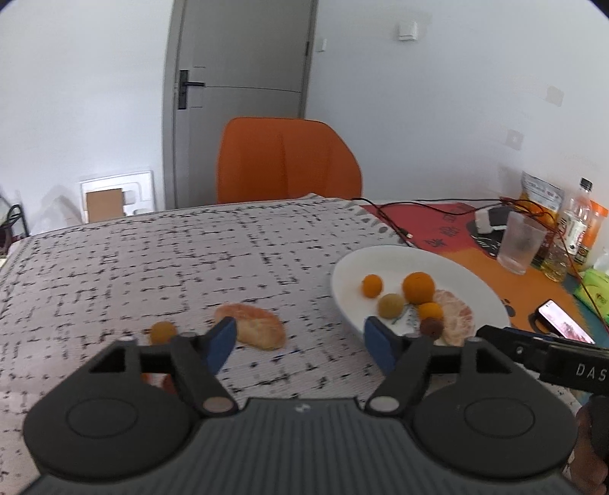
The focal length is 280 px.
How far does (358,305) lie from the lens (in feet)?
0.947

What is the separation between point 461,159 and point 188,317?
3.050ft

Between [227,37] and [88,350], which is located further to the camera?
[227,37]

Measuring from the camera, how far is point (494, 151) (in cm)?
68.5

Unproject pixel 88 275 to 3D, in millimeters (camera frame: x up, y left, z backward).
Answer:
(-26, 272, -284)

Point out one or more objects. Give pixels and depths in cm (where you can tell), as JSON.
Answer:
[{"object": "small orange fruit", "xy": [163, 332]}, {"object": "phone", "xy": [563, 324]}, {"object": "tabletop", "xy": [152, 259], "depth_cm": 33.1}, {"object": "peeled citrus chunk", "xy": [456, 318], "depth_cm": 26.7}, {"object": "orange chair", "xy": [286, 160], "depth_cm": 82.7}, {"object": "grey door", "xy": [244, 76], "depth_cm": 139.9}]

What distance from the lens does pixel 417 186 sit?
3.322 feet

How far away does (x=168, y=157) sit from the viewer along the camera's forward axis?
1441 mm

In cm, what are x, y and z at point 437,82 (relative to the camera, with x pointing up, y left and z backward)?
(62.4, -48.9, -80.2)

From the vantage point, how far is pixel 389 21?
88.6cm

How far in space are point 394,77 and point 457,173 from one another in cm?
50.8

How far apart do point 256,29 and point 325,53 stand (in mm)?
440

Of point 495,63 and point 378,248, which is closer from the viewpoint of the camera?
point 378,248

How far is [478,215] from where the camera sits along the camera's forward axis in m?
0.565

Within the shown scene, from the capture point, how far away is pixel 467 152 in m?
0.776

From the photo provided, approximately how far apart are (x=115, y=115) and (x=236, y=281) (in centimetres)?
151.3

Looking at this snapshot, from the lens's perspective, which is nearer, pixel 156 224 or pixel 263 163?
pixel 156 224

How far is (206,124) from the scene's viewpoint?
1454mm
